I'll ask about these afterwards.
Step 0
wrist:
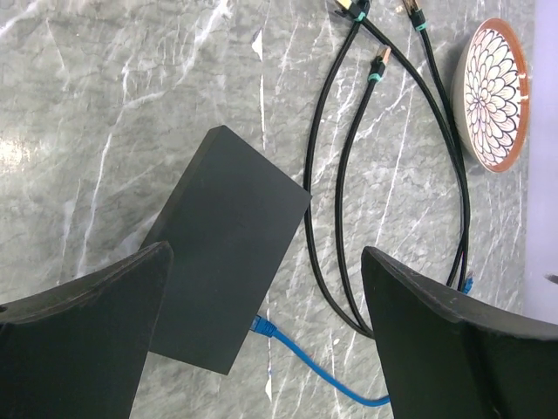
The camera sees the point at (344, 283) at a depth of 0.35 m.
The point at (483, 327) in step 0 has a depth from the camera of 0.06 m.
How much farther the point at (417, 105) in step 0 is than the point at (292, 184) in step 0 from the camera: 0.14 m.
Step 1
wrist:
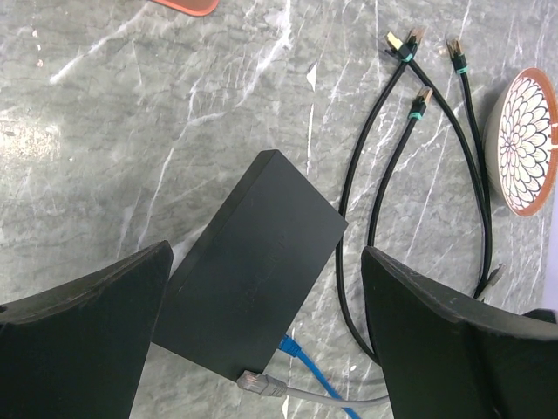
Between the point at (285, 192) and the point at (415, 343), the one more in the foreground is the point at (415, 343).
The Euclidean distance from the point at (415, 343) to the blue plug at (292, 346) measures 0.22 m.
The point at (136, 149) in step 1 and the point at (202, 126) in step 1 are 0.05 m apart.
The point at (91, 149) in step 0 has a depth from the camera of 0.22 m.
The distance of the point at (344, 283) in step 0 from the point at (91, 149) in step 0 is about 0.26 m.
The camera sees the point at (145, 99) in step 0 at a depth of 0.24 m.
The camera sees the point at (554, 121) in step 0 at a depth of 0.63 m.
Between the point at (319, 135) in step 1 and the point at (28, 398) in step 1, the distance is 0.28 m.
